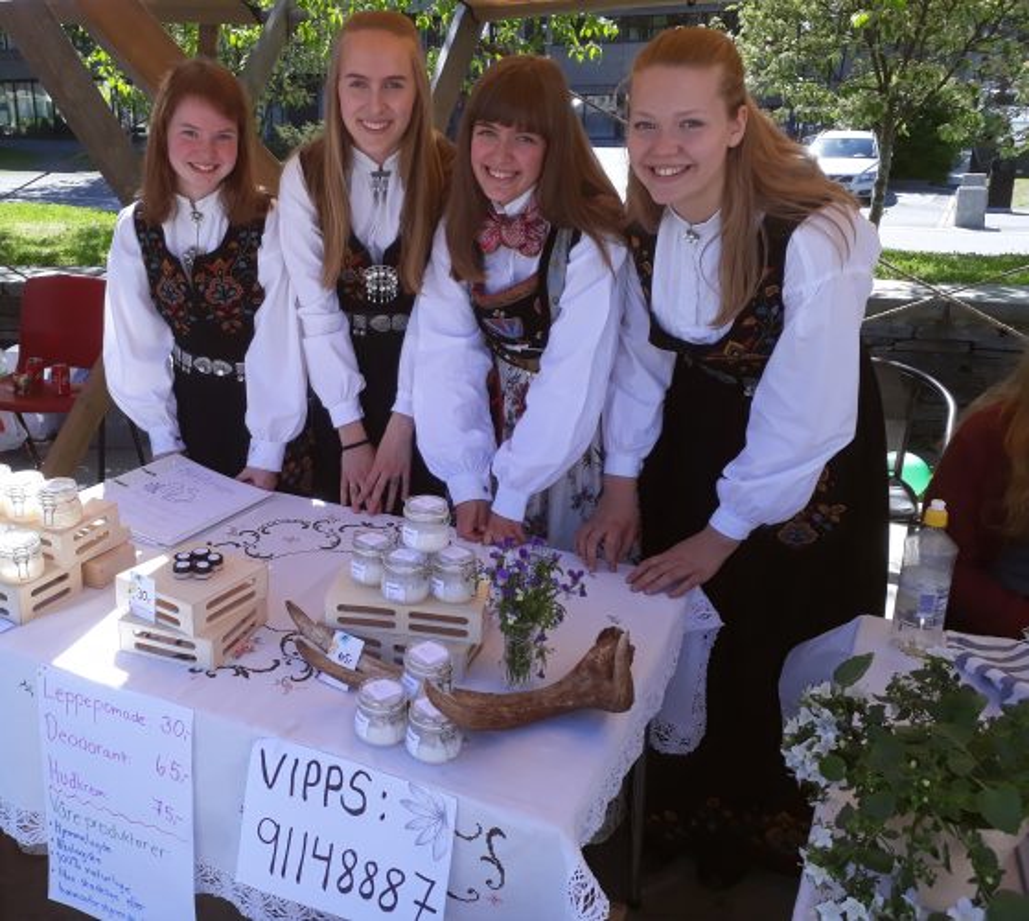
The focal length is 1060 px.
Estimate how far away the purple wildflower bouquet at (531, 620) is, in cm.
142.2
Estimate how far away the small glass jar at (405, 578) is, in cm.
146.5
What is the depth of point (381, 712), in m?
1.292
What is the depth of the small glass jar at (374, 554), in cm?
151.7
